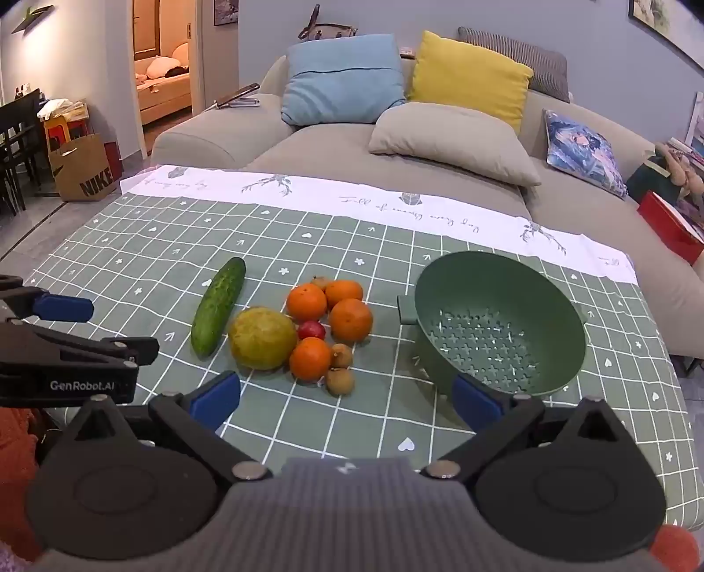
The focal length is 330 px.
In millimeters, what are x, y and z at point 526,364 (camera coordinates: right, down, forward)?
(212, 80, 347)

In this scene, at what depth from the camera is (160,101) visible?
2586 millimetres

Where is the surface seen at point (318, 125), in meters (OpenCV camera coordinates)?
(-0.100, -0.577, 1.003)

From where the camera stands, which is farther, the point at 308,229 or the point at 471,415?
the point at 308,229

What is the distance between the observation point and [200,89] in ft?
7.551

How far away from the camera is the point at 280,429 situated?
283 mm

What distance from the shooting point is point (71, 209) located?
141.1cm

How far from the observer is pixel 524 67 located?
2.914 feet

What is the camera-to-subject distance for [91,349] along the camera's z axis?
117mm

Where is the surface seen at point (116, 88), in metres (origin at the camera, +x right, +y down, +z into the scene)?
(-1.548, -1.396, 1.452)

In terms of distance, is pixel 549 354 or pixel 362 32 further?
pixel 362 32

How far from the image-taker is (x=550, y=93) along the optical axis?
97.0cm

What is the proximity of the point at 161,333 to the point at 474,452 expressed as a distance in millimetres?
384

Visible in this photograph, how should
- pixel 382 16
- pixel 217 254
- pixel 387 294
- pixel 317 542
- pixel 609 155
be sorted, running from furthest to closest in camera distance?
pixel 382 16 > pixel 609 155 > pixel 217 254 > pixel 387 294 > pixel 317 542

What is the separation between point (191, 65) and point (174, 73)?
1456 mm

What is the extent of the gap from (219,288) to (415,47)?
1.372 metres

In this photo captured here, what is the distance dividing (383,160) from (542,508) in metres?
0.813

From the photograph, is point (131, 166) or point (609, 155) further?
point (131, 166)

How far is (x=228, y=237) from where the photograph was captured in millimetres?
497

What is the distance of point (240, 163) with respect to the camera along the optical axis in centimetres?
77.9

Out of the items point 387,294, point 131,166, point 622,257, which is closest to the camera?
point 387,294

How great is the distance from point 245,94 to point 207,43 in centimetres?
193.9

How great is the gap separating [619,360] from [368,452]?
386 mm
